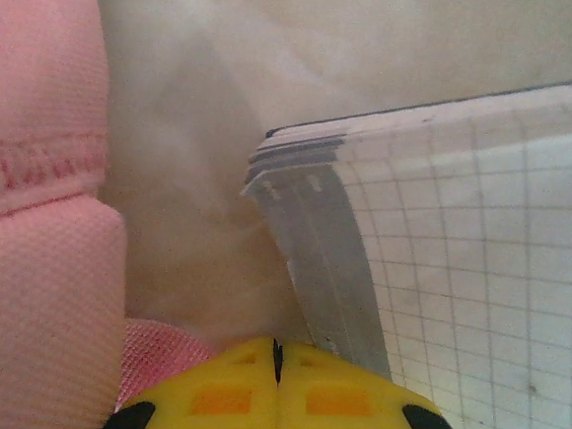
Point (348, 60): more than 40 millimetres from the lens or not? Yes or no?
Yes
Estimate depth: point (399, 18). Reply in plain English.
By my estimate, point (399, 18) is 80 millimetres from the camera.
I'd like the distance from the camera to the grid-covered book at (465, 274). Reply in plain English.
In this image, the depth of the grid-covered book at (465, 274) is roughly 69 millimetres.
